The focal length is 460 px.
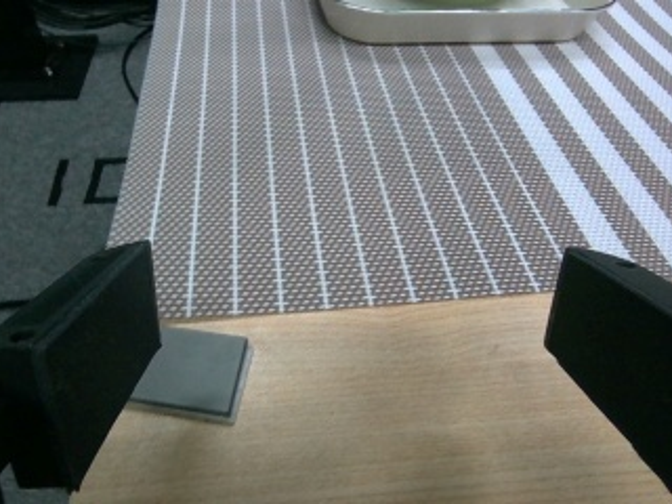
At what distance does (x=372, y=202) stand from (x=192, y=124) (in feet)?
0.256

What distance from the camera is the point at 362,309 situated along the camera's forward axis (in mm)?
130

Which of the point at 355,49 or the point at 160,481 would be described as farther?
the point at 355,49

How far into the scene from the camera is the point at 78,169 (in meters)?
1.004

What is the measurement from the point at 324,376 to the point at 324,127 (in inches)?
4.02

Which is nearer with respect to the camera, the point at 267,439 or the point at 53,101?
the point at 267,439

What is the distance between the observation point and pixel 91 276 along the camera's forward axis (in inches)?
2.98

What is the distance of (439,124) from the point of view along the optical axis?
7.30 inches

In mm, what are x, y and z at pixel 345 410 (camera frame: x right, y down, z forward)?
(2, 39, 112)

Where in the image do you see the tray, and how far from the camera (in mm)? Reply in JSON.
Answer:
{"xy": [465, 24], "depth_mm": 214}

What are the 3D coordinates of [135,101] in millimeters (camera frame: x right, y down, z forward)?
(-526, -394, 1164)

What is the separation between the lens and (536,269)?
0.472ft

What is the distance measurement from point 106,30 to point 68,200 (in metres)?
0.726

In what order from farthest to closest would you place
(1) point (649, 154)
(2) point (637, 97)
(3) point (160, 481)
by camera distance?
(2) point (637, 97) > (1) point (649, 154) > (3) point (160, 481)

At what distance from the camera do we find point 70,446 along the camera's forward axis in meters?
0.063

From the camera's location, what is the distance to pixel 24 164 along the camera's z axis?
99.9cm

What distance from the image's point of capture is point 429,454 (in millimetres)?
107

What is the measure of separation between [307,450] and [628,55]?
0.799ft
